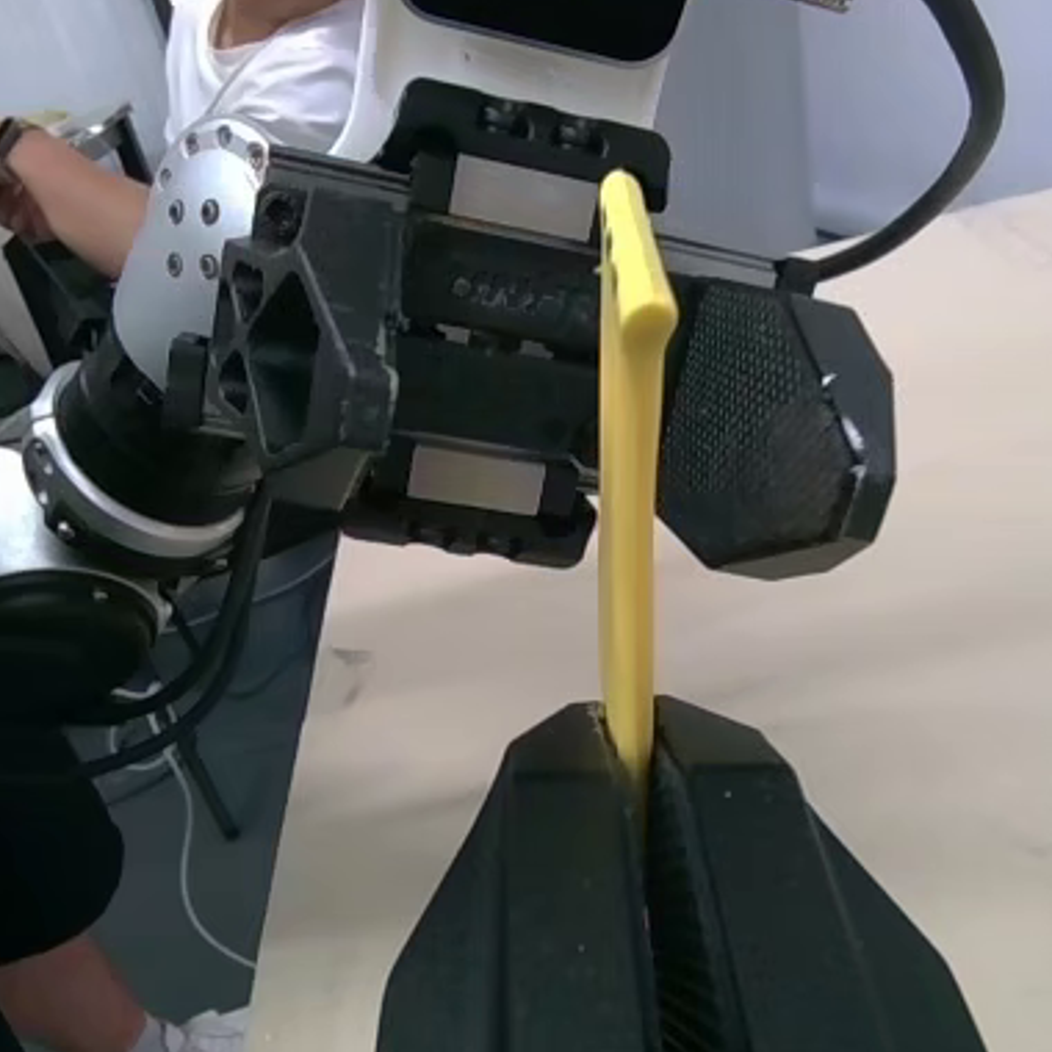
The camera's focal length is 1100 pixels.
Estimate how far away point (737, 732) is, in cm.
8.3
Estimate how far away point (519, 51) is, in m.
0.162
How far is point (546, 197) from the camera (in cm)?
16.1
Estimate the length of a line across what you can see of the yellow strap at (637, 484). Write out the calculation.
True size ≈ 4.9 cm
Edge pixels: (635, 787), (639, 192)
Apparent size = sqrt((639 - 635)^2 + (787 - 192)^2) = 595 px
